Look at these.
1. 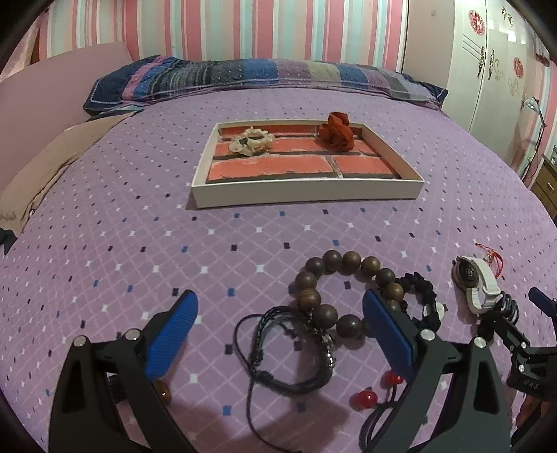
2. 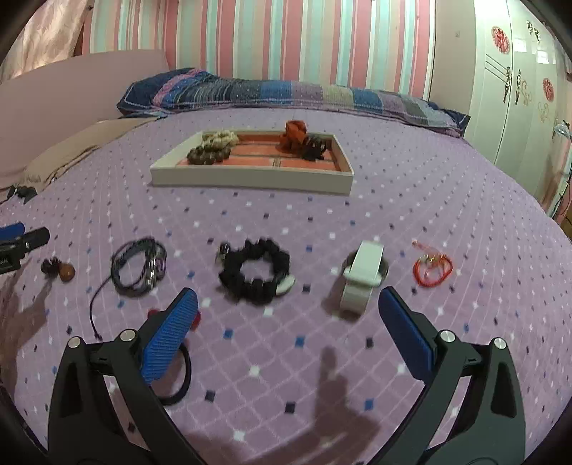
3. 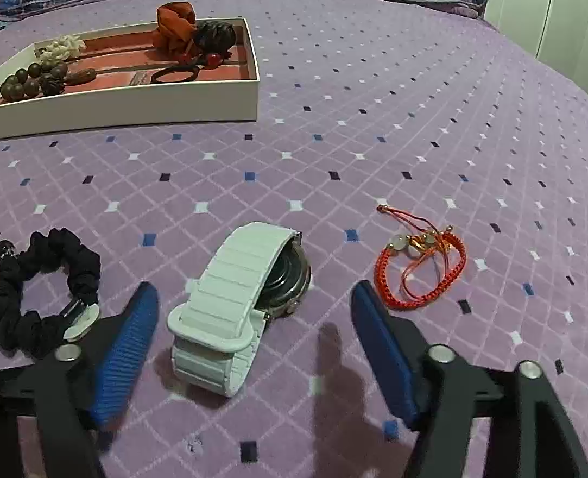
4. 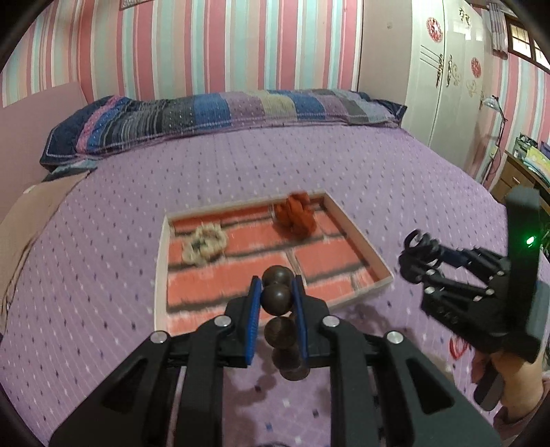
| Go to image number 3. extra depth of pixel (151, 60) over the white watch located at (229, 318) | 24 centimeters |
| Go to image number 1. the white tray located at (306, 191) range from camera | 26 centimeters |
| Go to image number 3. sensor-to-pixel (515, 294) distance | 16 centimeters |
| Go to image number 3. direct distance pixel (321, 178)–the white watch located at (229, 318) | 13 centimeters |
